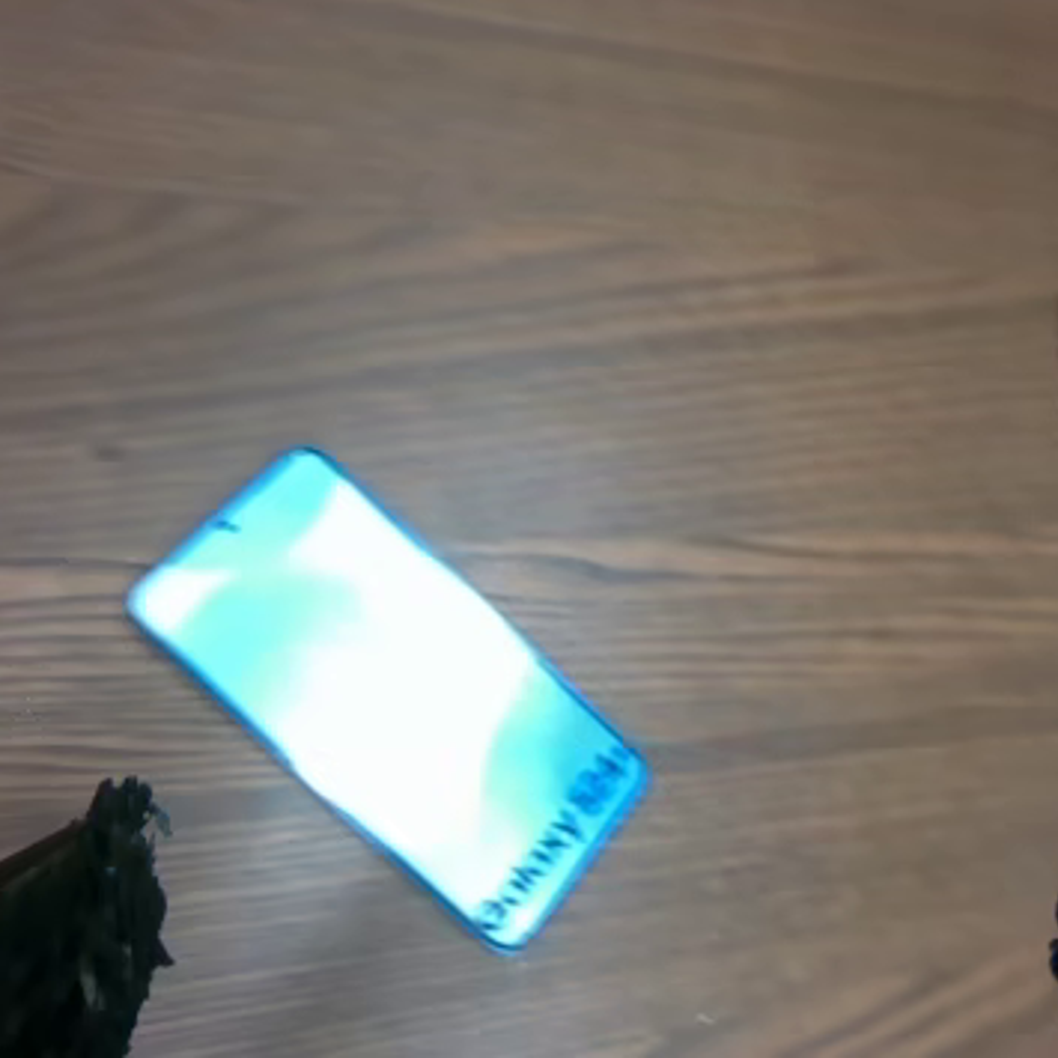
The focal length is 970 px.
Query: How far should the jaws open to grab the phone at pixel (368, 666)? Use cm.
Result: 7.6 centimeters
